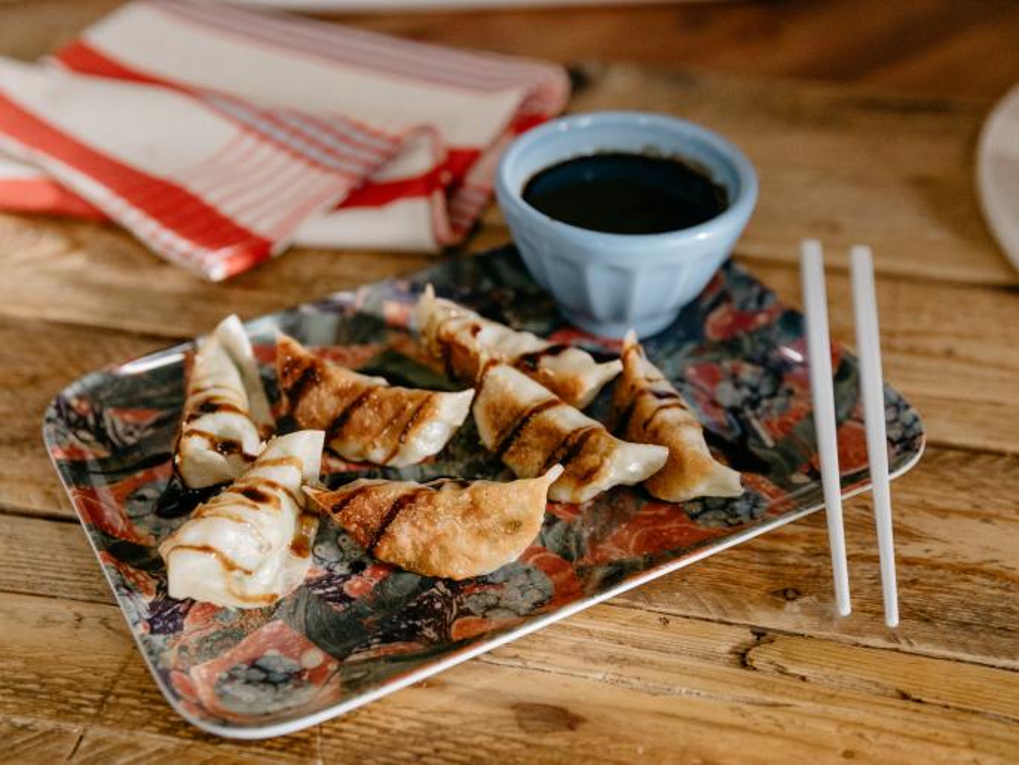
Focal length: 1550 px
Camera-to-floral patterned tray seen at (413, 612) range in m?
0.537 m
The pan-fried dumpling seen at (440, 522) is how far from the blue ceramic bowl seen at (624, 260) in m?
0.136 m
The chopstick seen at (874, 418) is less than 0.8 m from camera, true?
Yes
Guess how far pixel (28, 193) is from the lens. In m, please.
0.755 m
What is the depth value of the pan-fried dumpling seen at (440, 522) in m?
0.546 m
